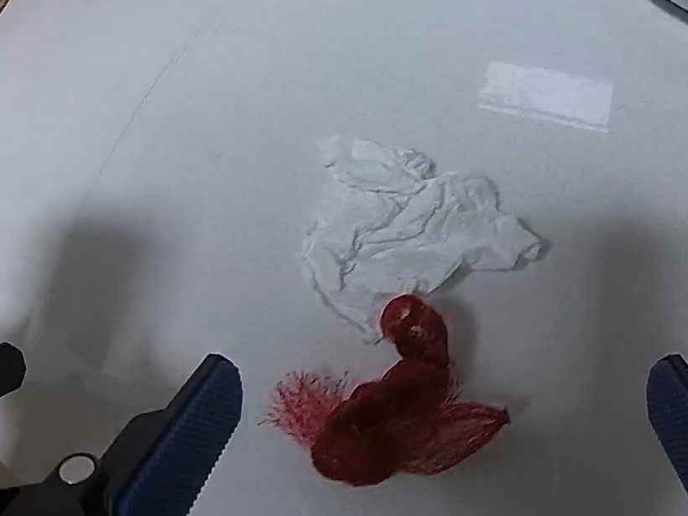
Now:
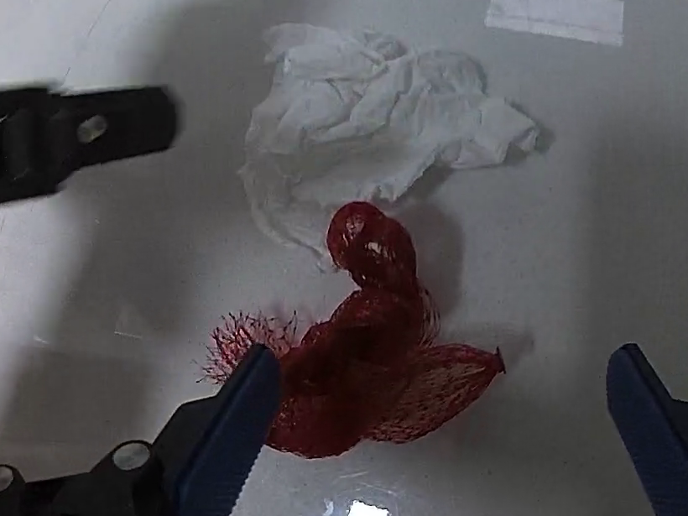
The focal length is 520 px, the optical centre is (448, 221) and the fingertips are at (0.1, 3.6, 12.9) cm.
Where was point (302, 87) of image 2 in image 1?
[353, 194]
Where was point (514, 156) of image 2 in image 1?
[521, 263]
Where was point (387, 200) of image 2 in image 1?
[424, 292]
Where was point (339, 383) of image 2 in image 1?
[380, 429]
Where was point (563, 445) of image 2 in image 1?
[554, 481]
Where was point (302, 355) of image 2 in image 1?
[350, 407]
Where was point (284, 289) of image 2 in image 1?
[335, 354]
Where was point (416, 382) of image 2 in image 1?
[441, 430]
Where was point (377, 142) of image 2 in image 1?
[415, 244]
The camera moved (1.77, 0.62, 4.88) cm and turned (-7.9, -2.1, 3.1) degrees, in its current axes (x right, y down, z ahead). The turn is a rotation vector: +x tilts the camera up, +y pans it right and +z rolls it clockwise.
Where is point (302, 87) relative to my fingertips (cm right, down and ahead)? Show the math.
Same point in image 1: (353, 194)
Lens distortion: too large to triangulate
Depth by eye ~ 18.0 cm
Right of the camera ~ -5.3 cm
Down from the camera ~ -4.9 cm
From the fingertips = (right, down, depth) - fingertips = (-5.3, -4.9, 18.0) - (0.1, 3.6, 12.9) = (-5.4, -8.5, 5.1) cm
Between the fingers? no
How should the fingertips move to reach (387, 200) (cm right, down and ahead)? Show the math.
Same point in image 1: (424, 292)
Lens distortion: small
Without the rotation = (424, 292) rotated by (7.9, 2.1, -3.1) degrees = (445, 221)
Shift in x = 445 - 387 = 58 px
Pixels from centre = 445 - 448 = -3 px
Depth = (focal length * move right - pixels from centre * move ahead) / shift = (520 * 1.77 - (-3) * 4.88) / 58 = (920.4 - (-14.64)) / 58 = 935.04 / 58 = 16.1 cm
Right of the camera = (x - centre x) * depth / focal length = (387 - 448) * 16.1 / 520 = -1.9 cm
Down from the camera = (y - centre y) * depth / focal length = (200 - 221) * 16.1 / 520 = -0.7 cm
From the fingertips = (right, down, depth) - fingertips = (-1.9, -0.7, 16.1) - (0.1, 3.6, 12.9) = (-2.0, -4.3, 3.2) cm
Between the fingers? no
